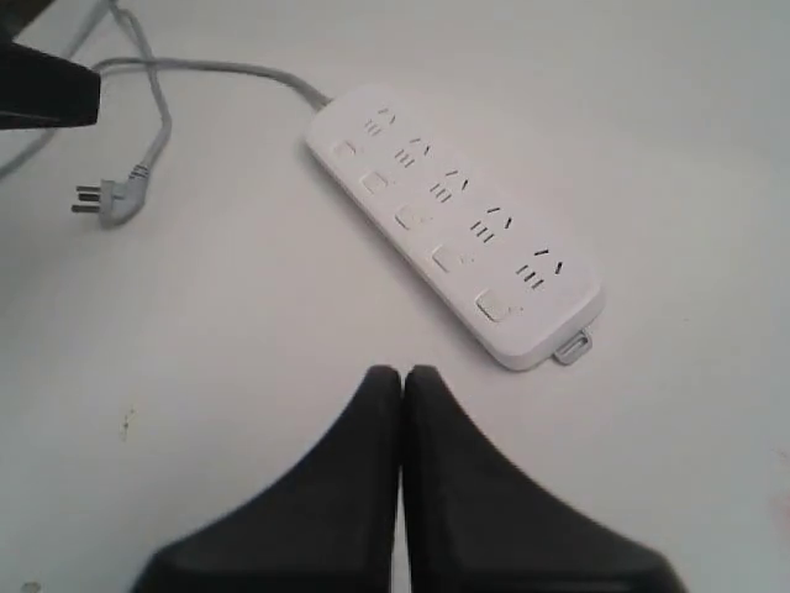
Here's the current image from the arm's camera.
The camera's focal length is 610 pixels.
Along the gripper's pointing direction, the strip located at 451,222 lies ahead of the fingertips by 9.4 inches.
To line the gripper up with the strip located at 451,222, it needs to move 1.4 inches right.
